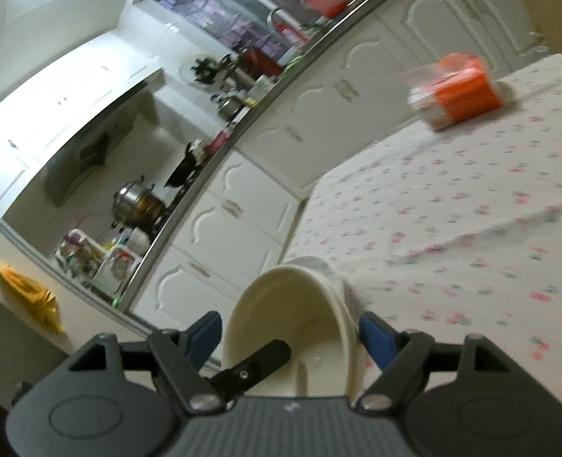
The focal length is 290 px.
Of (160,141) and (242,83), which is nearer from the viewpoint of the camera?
(242,83)

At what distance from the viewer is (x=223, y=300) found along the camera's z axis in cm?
132.2

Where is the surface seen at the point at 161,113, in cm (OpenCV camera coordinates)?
(-85.0, -82.3, 184.4)

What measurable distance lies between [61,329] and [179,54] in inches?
72.99

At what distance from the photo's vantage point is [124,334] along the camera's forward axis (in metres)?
0.81

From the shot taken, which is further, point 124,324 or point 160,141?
point 160,141

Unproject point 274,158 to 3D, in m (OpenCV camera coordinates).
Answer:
(-0.039, -0.409, 1.674)

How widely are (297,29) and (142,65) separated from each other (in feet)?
3.48

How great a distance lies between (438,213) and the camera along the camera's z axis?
263 mm

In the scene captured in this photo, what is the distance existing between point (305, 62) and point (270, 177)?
30.48 inches

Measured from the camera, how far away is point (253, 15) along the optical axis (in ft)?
5.00

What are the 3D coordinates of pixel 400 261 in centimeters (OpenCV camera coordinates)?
(11.7, 3.2, 26.8)

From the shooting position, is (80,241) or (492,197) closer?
(492,197)

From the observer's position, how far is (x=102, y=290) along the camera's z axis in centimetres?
99.2

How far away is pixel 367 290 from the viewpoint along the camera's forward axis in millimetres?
281

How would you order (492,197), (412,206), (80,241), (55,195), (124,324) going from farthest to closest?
1. (55,195)
2. (80,241)
3. (124,324)
4. (412,206)
5. (492,197)

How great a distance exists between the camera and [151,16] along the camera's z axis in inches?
60.19

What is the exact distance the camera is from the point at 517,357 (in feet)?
0.40

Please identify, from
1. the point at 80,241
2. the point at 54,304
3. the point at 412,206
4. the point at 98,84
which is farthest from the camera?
the point at 98,84

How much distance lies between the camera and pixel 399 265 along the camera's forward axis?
266 mm

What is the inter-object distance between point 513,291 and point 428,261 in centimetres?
9.1

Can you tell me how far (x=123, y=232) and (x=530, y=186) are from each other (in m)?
1.49

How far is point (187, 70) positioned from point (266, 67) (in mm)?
602
